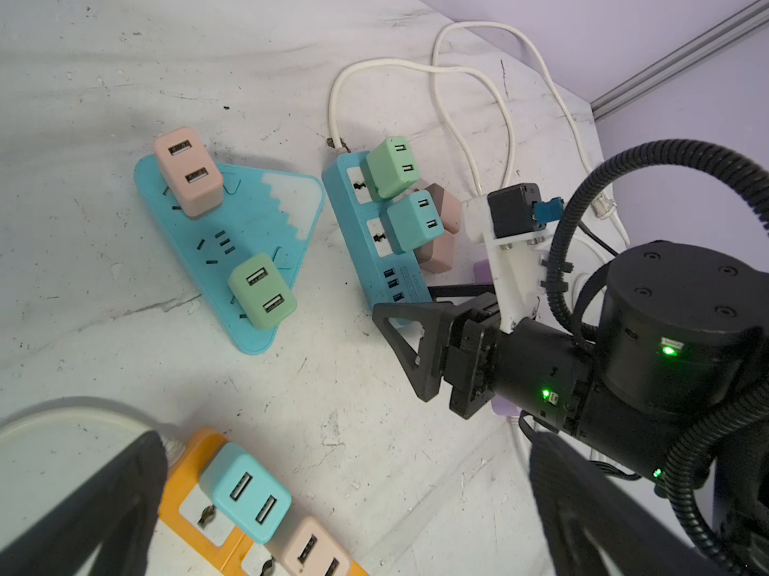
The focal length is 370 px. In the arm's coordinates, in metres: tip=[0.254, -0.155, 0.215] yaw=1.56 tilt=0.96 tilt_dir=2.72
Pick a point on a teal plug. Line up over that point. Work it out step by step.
Teal plug: pixel (245, 491)
Where the gripper would land: (214, 427)
Error right in the image ≈ 0.009 m
Error up in the image ≈ -0.027 m
Image right, in the arm's axes = (cos(yaw), sin(yaw)) = (cos(1.56), sin(1.56)) = (0.011, 1.000)
Image up, in the arm's axes = (-sin(yaw), cos(yaw)) = (-1.000, 0.011)
Move = error right × image right + error up × image up = 0.009 × (0.011, 1.000) + (-0.027) × (-1.000, 0.011) = (0.027, 0.009) m
Goal = tip + move = (0.254, -0.155) + (0.027, 0.009) = (0.281, -0.146) m
Length of the move = √(0.027² + 0.009²) = 0.028 m
Lined up to begin with (within 0.02 m)? 0.028 ≥ 0.02, so no
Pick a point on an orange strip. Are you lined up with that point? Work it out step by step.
Orange strip: pixel (180, 493)
Where the gripper would land: (214, 427)
Error right in the image ≈ -0.016 m
Error up in the image ≈ -0.032 m
Image right, in the arm's axes = (cos(yaw), sin(yaw)) = (cos(1.56), sin(1.56)) = (0.011, 1.000)
Image up, in the arm's axes = (-sin(yaw), cos(yaw)) = (-1.000, 0.011)
Move = error right × image right + error up × image up = -0.016 × (0.011, 1.000) + (-0.032) × (-1.000, 0.011) = (0.032, -0.016) m
Goal = tip + move = (0.254, -0.155) + (0.032, -0.016) = (0.286, -0.171) m
Length of the move = √(0.032² + (-0.016)²) = 0.036 m
Lined up (within 0.02 m)? 0.036 ≥ 0.02, so no
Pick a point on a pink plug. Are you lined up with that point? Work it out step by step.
Pink plug: pixel (188, 170)
Where the gripper would land: (214, 427)
Error right in the image ≈ -0.043 m
Error up in the image ≈ 0.132 m
Image right, in the arm's axes = (cos(yaw), sin(yaw)) = (cos(1.56), sin(1.56)) = (0.011, 1.000)
Image up, in the arm's axes = (-sin(yaw), cos(yaw)) = (-1.000, 0.011)
Move = error right × image right + error up × image up = -0.043 × (0.011, 1.000) + 0.132 × (-1.000, 0.011) = (-0.132, -0.042) m
Goal = tip + move = (0.254, -0.155) + (-0.132, -0.042) = (0.122, -0.197) m
Length of the move = √((-0.132)² + (-0.042)²) = 0.139 m
Lined up (within 0.02 m)? 0.139 ≥ 0.02, so no
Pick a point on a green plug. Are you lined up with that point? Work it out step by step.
Green plug: pixel (261, 292)
Where the gripper would land: (214, 427)
Error right in the image ≈ 0.007 m
Error up in the image ≈ 0.070 m
Image right, in the arm's axes = (cos(yaw), sin(yaw)) = (cos(1.56), sin(1.56)) = (0.011, 1.000)
Image up, in the arm's axes = (-sin(yaw), cos(yaw)) = (-1.000, 0.011)
Move = error right × image right + error up × image up = 0.007 × (0.011, 1.000) + 0.070 × (-1.000, 0.011) = (-0.070, 0.008) m
Goal = tip + move = (0.254, -0.155) + (-0.070, 0.008) = (0.184, -0.147) m
Length of the move = √((-0.070)² + 0.008²) = 0.070 m
Lined up (within 0.02 m)? 0.070 ≥ 0.02, so no
